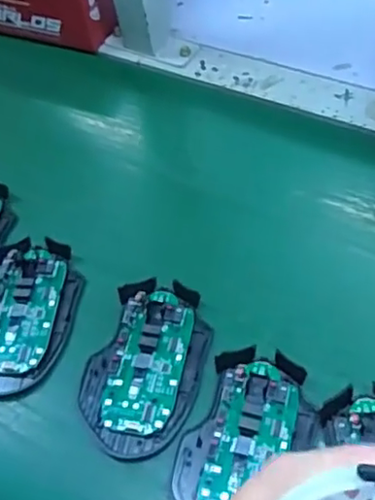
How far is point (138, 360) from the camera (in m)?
0.381
